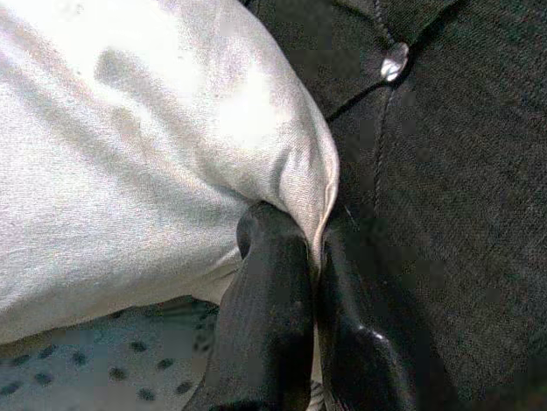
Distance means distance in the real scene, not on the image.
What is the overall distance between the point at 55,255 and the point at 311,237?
6.8 cm

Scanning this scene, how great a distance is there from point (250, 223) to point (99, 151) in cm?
5.2

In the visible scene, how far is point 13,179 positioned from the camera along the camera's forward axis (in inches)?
3.89

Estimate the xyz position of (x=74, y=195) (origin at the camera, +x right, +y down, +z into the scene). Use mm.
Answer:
(-55, -3, 99)

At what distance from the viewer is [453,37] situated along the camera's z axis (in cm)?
13.8

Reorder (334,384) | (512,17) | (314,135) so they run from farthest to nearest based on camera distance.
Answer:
(512,17) > (314,135) > (334,384)

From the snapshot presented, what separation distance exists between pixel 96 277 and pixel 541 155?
13.5 cm

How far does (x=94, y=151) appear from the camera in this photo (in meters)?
0.102

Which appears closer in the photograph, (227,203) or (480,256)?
(227,203)

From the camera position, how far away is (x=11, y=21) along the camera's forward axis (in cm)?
10.3

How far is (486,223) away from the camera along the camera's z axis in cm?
12.2

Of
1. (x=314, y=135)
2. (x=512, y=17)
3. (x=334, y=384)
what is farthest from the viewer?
(x=512, y=17)

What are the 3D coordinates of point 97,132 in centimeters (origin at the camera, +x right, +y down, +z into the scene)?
(-5.1, -2.1, 10.2)

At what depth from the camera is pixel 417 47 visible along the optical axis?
154 millimetres

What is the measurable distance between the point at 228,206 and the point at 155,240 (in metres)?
0.022

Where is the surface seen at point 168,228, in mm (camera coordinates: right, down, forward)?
(-29, 6, 99)

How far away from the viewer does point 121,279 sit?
3.84 inches

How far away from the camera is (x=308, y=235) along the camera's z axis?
0.079m

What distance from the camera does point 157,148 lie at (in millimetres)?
101

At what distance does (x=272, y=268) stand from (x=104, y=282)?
0.181ft

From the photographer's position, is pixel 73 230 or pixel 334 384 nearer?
pixel 334 384

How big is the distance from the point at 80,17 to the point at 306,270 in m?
0.103

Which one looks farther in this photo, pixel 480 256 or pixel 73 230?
pixel 480 256
